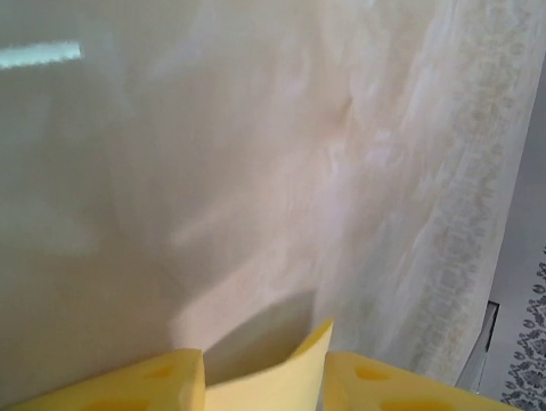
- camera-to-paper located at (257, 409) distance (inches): 5
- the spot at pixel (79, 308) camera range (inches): 3
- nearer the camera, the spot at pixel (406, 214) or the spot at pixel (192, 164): spot at pixel (192, 164)
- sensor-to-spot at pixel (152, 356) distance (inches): 3
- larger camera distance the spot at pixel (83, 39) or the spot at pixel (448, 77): spot at pixel (448, 77)
